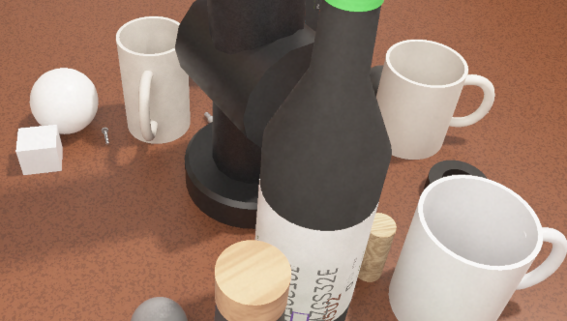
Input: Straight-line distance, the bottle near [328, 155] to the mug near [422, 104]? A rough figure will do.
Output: Close to 11 inches.
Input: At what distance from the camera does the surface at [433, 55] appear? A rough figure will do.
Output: The camera is 24 inches from the surface at [433, 55].
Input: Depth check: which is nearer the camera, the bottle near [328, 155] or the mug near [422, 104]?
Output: The bottle is the nearer one.
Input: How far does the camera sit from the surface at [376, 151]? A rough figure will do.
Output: The camera is 13 inches from the surface at [376, 151].
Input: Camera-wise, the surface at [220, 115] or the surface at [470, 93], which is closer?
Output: The surface at [220, 115].
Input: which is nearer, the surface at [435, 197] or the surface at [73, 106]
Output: Looks like the surface at [435, 197].
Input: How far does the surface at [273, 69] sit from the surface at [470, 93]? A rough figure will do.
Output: Around 14 inches, point to point.
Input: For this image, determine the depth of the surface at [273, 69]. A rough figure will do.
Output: Around 17 inches.
